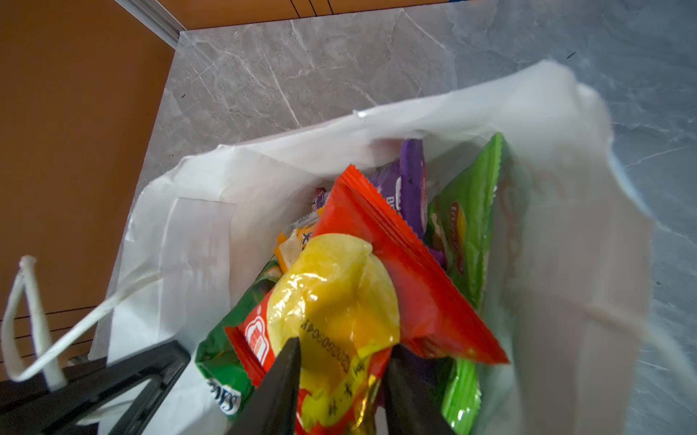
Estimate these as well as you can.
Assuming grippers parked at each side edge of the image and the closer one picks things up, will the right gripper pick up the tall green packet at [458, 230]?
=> Yes.
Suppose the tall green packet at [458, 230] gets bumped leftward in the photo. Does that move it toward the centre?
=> Yes.
